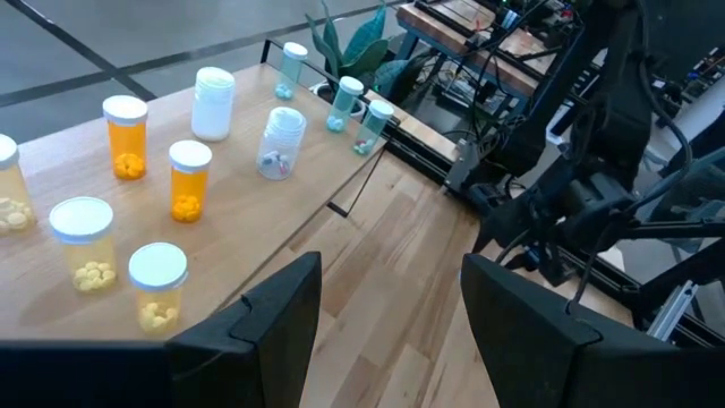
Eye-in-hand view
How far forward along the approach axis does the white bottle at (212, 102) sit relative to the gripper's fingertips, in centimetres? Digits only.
24.2
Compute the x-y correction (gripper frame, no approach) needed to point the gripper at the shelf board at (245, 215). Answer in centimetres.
left by 10.9, down by 5.5
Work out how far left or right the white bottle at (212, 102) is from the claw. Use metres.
left by 0.147
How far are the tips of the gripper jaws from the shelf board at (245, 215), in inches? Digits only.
8.7
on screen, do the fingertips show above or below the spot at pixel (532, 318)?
above
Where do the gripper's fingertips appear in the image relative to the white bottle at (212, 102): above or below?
below
